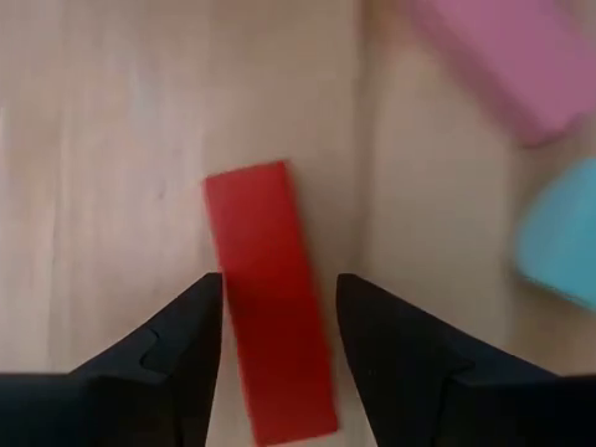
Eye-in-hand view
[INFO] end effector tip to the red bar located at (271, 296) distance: 0.002 m
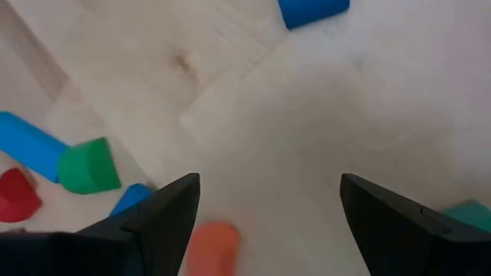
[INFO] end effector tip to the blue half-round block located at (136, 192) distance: 0.093 m
